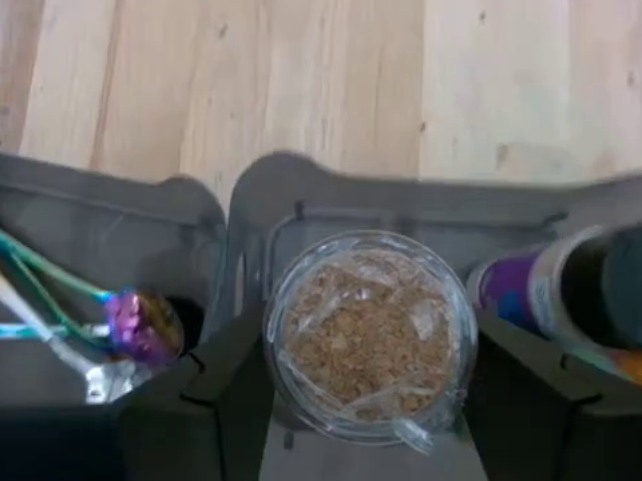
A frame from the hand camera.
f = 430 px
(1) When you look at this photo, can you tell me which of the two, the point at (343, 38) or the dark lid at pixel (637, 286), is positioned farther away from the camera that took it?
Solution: point at (343, 38)
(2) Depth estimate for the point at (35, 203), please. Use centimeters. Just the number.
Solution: 24.5
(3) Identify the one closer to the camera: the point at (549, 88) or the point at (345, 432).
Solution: point at (345, 432)
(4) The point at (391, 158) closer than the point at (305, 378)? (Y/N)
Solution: N
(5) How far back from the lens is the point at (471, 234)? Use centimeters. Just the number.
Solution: 25.3
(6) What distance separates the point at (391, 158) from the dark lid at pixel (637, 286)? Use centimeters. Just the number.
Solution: 15.1
